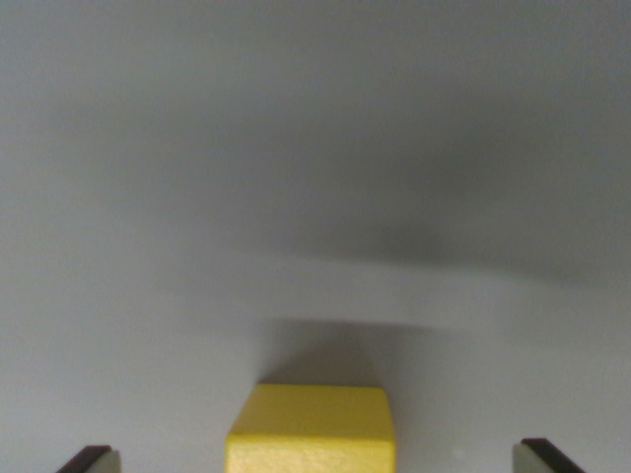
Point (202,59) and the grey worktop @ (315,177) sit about five centimetres from each other.
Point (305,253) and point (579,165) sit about nine centimetres from each other.
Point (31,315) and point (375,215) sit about twelve centimetres from each other.
